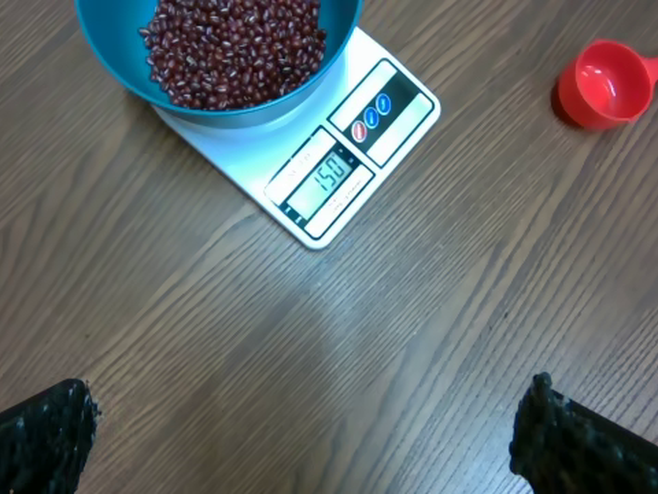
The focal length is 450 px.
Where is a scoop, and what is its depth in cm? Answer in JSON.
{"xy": [609, 77], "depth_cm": 35.1}
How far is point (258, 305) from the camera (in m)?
0.33
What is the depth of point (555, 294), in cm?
34.1
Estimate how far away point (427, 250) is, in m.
0.34
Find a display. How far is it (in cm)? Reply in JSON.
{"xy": [326, 177], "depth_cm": 32.9}
